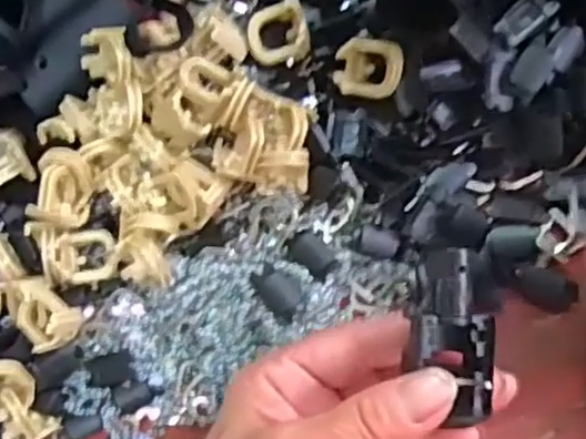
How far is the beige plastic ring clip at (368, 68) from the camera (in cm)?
29.9
